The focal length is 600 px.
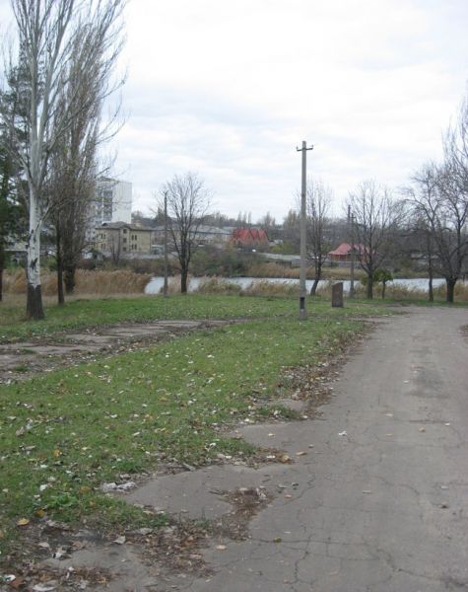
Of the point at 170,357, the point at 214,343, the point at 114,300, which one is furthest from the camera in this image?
the point at 114,300

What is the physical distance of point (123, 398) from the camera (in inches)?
311

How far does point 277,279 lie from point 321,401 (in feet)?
143

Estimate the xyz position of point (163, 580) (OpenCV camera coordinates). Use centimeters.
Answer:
(-42, 167, 352)

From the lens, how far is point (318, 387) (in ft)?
31.4

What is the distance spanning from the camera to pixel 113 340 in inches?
572

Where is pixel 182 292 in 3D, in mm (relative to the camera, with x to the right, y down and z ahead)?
(-3538, -238, 41406)

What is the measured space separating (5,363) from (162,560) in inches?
313

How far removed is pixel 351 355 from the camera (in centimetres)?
1325

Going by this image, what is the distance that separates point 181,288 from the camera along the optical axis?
138 feet

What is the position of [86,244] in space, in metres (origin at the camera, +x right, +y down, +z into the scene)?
(-7.41, -2.59, 30.05)

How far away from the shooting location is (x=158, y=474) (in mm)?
5320

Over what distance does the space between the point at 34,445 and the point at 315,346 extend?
343 inches

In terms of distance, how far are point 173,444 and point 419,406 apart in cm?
392

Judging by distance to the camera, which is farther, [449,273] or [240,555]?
[449,273]

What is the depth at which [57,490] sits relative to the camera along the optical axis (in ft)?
15.3

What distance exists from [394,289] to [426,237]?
4.63 meters

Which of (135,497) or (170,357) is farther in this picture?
(170,357)

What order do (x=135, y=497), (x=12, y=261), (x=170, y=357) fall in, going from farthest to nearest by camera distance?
(x=12, y=261) → (x=170, y=357) → (x=135, y=497)

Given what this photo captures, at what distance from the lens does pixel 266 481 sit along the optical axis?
5238mm

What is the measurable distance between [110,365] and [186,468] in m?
5.34

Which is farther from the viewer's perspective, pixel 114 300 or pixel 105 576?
pixel 114 300

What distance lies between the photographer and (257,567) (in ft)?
12.0
